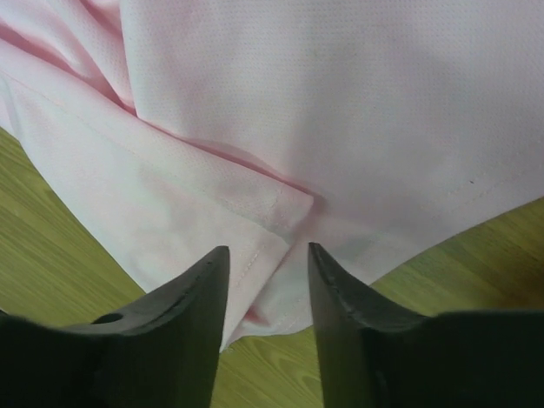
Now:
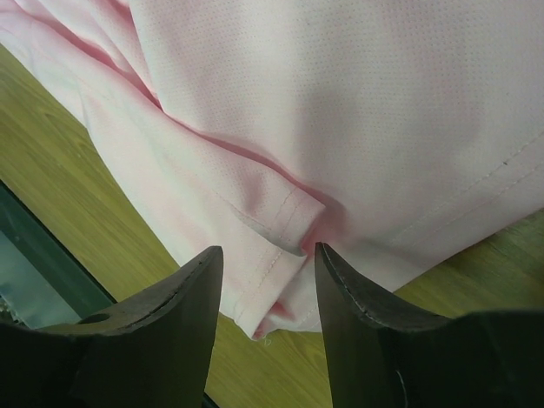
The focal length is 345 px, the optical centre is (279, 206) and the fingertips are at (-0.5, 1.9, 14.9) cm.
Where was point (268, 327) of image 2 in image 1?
[236, 334]
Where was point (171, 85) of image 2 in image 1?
[156, 94]
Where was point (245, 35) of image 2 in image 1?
[243, 56]
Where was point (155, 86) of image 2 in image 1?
[133, 94]
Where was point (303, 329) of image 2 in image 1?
[277, 332]
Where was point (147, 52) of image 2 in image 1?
[132, 61]
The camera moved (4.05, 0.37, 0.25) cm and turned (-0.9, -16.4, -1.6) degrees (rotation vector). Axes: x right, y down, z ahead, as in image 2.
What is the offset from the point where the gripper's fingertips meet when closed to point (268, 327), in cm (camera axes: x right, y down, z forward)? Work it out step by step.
Same point in image 1: (236, 334)
Lens distortion: small
With the camera's turn undone = (236, 334) rotated by (0.9, 16.4, 1.6) degrees = (332, 328)
Parallax in x = 332 - 268 = 64 px
Pixels from centre = 332 - 279 = 53 px
Depth = (focal length × move right - pixels from centre × move ahead) / parallax = (345 × 4.05 - 53 × 0.25) / 64 = (1397.25 - 13.25) / 64 = 1384 / 64 = 21.6 cm
Right of the camera = (x - centre x) × depth / focal length = (268 - 279) × 21.6 / 345 = -0.7 cm
Down from the camera = (y - centre y) × depth / focal length = (327 - 206) × 21.6 / 345 = 7.6 cm
From the fingertips = (right, down, depth) - fingertips = (-0.7, 7.6, 21.6) - (-0.5, 1.9, 14.9) = (-0.2, 5.7, 6.7) cm
Would closing now pinch that exact spot? no
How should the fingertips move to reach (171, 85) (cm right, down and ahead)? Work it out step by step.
Same point in image 1: (156, 94)
Lens distortion: small
With the camera's turn undone = (156, 94) rotated by (0.9, 16.4, 1.6) degrees = (262, 92)
Parallax in x = 262 - 171 = 91 px
Pixels from centre = 262 - 279 = -17 px
Depth = (focal length × move right - pixels from centre × move ahead) / parallax = (345 × 4.05 - (-17) × 0.25) / 91 = (1397.25 - (-4.25)) / 91 = 1401.5 / 91 = 15.4 cm
Right of the camera = (x - centre x) × depth / focal length = (171 - 279) × 15.4 / 345 = -4.8 cm
Down from the camera = (y - centre y) × depth / focal length = (85 - 206) × 15.4 / 345 = -5.4 cm
From the fingertips = (right, down, depth) - fingertips = (-4.8, -5.4, 15.4) - (-0.5, 1.9, 14.9) = (-4.3, -7.3, 0.5) cm
Would closing now pinch that exact spot? no
